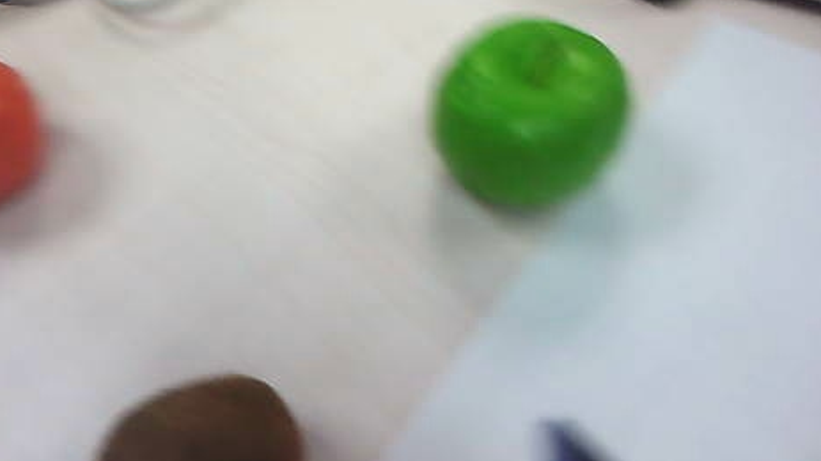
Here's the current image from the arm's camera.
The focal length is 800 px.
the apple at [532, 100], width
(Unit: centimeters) 7.0 cm
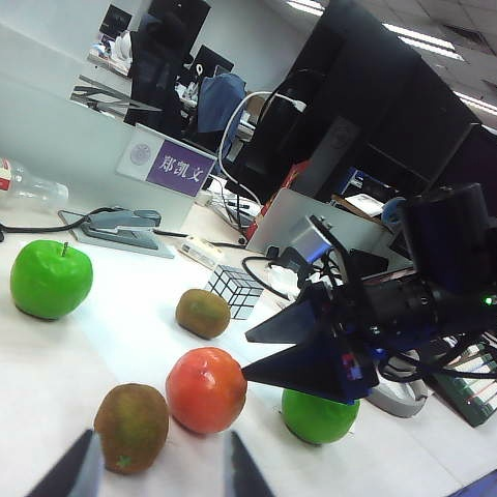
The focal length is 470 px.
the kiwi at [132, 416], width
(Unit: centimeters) 5.5 cm
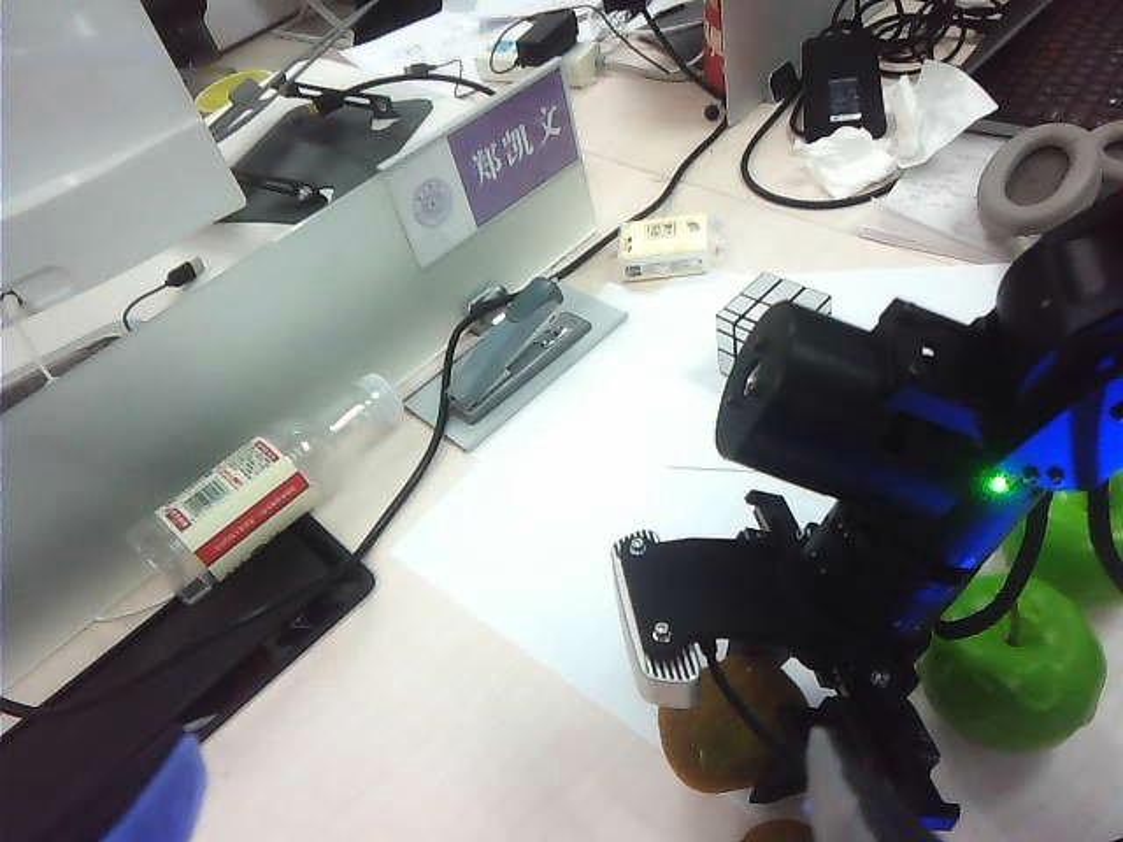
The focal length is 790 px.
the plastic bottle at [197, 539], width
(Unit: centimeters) 6.2 cm
